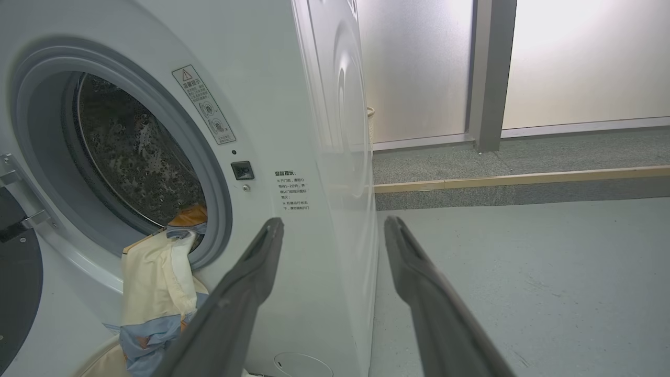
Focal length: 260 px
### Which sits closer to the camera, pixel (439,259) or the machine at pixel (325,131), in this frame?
The machine at pixel (325,131)

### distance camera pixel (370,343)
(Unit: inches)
21 inches

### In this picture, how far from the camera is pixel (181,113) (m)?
0.28 meters

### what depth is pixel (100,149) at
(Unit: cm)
46 centimeters

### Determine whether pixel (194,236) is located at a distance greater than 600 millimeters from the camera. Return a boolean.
False

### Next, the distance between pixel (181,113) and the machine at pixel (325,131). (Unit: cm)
16 centimeters

